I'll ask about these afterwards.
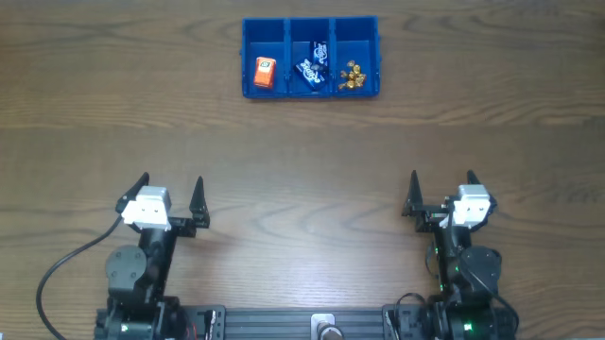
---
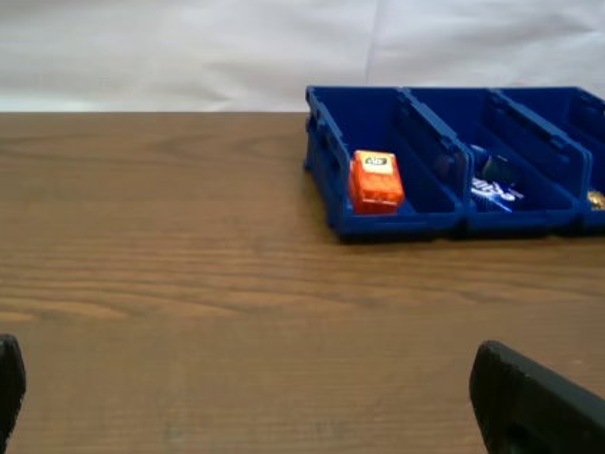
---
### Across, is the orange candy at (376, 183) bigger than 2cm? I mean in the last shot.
yes

